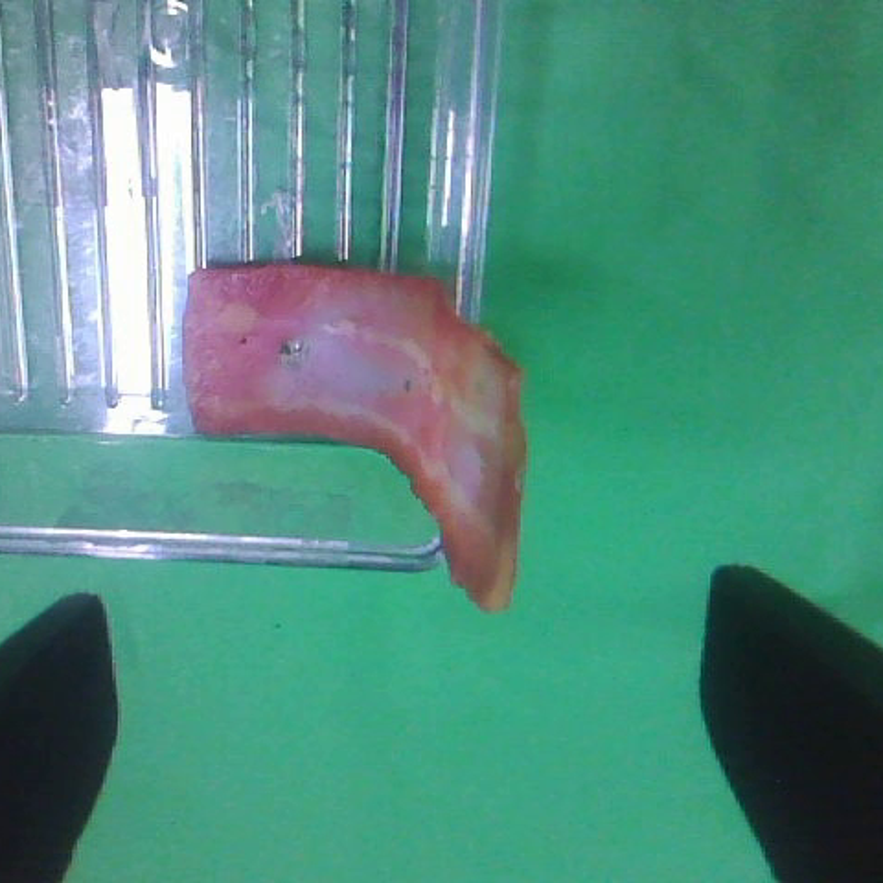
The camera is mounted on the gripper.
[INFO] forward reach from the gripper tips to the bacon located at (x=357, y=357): 10.3 cm
